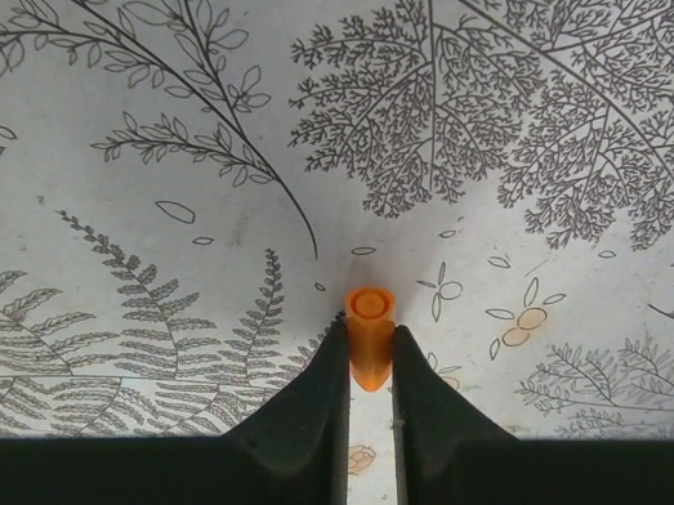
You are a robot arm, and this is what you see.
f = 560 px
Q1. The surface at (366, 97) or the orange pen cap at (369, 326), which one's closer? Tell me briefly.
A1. The surface at (366, 97) is the nearer one.

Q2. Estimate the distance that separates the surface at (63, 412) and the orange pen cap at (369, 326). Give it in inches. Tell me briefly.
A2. I get 3.4 inches.

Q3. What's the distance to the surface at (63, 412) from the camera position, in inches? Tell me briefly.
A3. Approximately 6.0 inches.

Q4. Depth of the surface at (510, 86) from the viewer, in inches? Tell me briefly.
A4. It's roughly 4.5 inches from the lens.

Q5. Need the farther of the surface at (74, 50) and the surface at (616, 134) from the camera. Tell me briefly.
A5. The surface at (616, 134) is the farther one.

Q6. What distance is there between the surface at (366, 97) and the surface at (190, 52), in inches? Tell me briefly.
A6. It comes to 1.3 inches.

